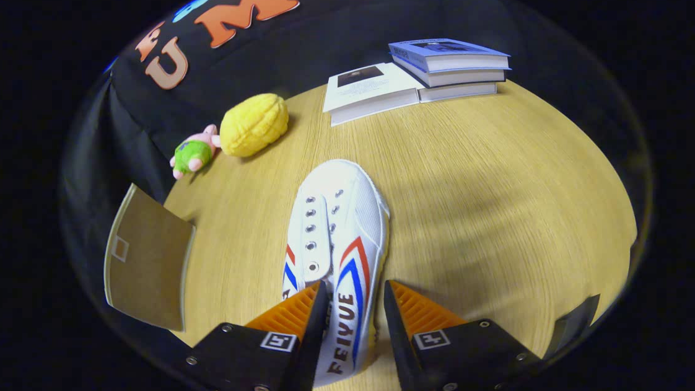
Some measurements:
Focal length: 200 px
### The spot at 319,134: more than 30 inches from the lens or not? (yes/no)
No.

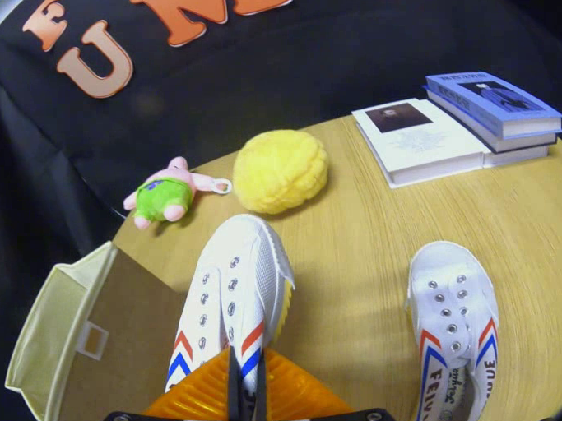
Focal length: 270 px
### The storage box seen at 76,336: more than 4 inches from the lens or not? (yes/no)
Yes.

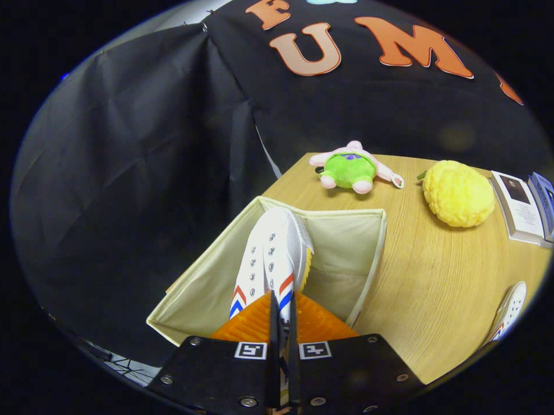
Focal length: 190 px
### The wooden table seen at 429,300: more than 3 inches from the lens or not? (yes/no)
Yes.

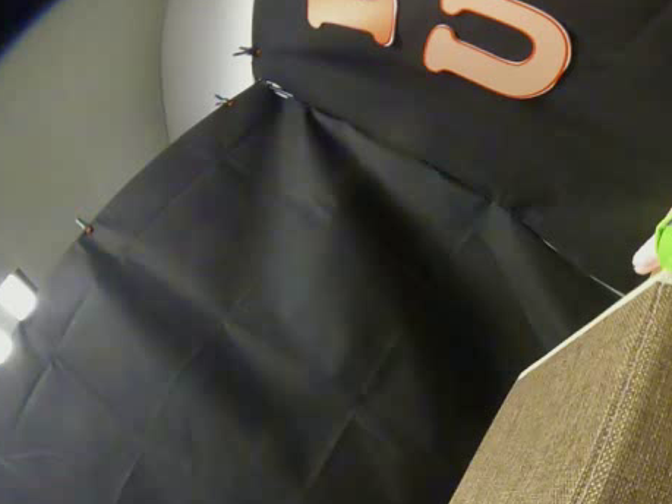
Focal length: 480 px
### The spot at 478,31: more than 70 inches from the lens or not? (yes/no)
No.

